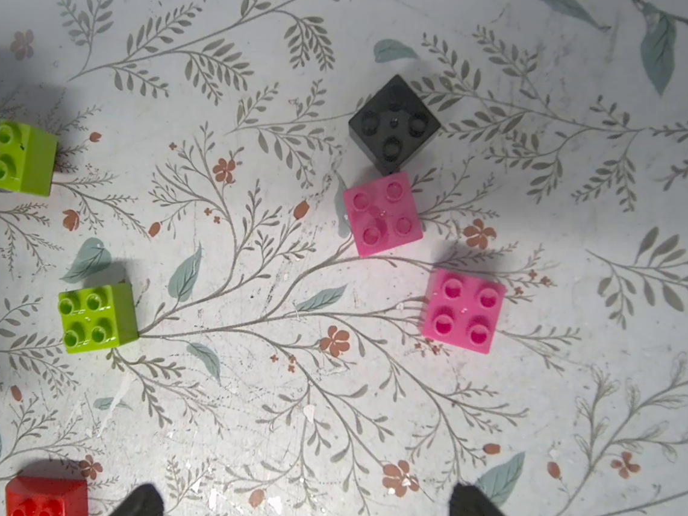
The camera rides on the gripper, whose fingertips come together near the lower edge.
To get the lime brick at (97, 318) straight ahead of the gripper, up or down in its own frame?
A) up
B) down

B)

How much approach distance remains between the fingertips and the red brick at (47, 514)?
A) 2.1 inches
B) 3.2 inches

B)

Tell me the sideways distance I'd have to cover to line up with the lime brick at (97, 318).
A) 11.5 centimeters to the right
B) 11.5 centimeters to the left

B)

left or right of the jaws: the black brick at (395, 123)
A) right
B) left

A)

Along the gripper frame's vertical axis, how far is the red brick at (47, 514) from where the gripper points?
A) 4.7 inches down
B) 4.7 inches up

A)

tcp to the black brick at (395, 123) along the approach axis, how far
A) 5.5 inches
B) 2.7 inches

A)

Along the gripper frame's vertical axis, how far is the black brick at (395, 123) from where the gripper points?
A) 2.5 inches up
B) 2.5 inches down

A)

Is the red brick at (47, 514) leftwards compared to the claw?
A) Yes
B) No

A)

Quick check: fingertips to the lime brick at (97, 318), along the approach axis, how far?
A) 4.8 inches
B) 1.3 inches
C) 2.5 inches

A)

